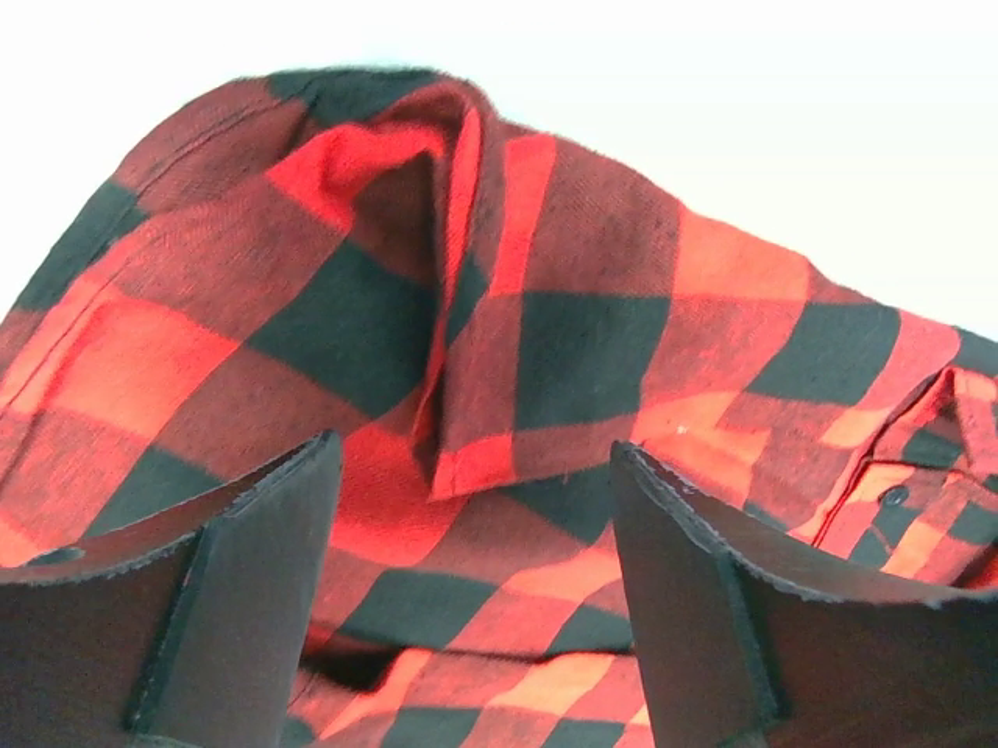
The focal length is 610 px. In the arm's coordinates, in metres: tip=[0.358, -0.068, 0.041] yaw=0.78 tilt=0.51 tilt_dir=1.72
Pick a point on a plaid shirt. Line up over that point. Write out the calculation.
Plaid shirt: pixel (340, 250)
Spot straight below the gripper: (454, 414)
Gap right in the picture ≈ -0.025 m
Gap up in the picture ≈ 0.046 m
Picture right, in the arm's axes = (cos(yaw), sin(yaw)) = (cos(0.78), sin(0.78)) = (0.711, 0.703)
Picture up, in the arm's axes = (-sin(yaw), cos(yaw)) = (-0.703, 0.711)
Move = gap right × picture right + gap up × picture up = -0.025 × (0.711, 0.703) + 0.046 × (-0.703, 0.711) = (-0.050, 0.015) m
Goal = tip + move = (0.358, -0.068) + (-0.050, 0.015) = (0.308, -0.053) m
Distance to move = √((-0.050)² + 0.015²) = 0.052 m
Lined up already (within 0.02 m)? 0.052 ≥ 0.02, so no
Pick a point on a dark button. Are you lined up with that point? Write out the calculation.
Dark button: pixel (895, 494)
Spot straight below the gripper: (454, 414)
Gap right in the picture ≈ 0.180 m
Gap up in the picture ≈ -0.068 m
Picture right, in the arm's axes = (cos(yaw), sin(yaw)) = (cos(0.78), sin(0.78)) = (0.711, 0.703)
Picture up, in the arm's axes = (-sin(yaw), cos(yaw)) = (-0.703, 0.711)
Move = gap right × picture right + gap up × picture up = 0.180 × (0.711, 0.703) + (-0.068) × (-0.703, 0.711) = (0.176, 0.078) m
Goal = tip + move = (0.358, -0.068) + (0.176, 0.078) = (0.534, 0.010) m
Distance to move = √(0.176² + 0.078²) = 0.193 m
Lined up (within 0.02 m)? 0.193 ≥ 0.02, so no
